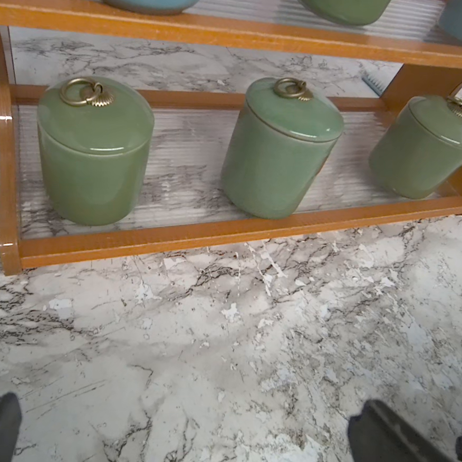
Question: Measured against the yellow-green canister at pixel (288, 129), does the green canister at pixel (432, 137) sit left or right in the frame?
Answer: Right.

Question: Is the yellow-green canister at pixel (288, 129) narrow enough to fit between gripper fingers opened all the way to 20 centimetres? Write 1 for yes and 0 for no.
Answer: 1

